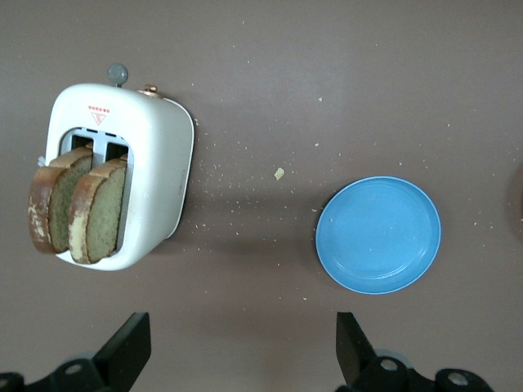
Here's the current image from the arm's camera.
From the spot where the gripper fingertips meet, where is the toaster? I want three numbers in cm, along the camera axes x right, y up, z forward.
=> [-12.6, 14.5, 18.5]
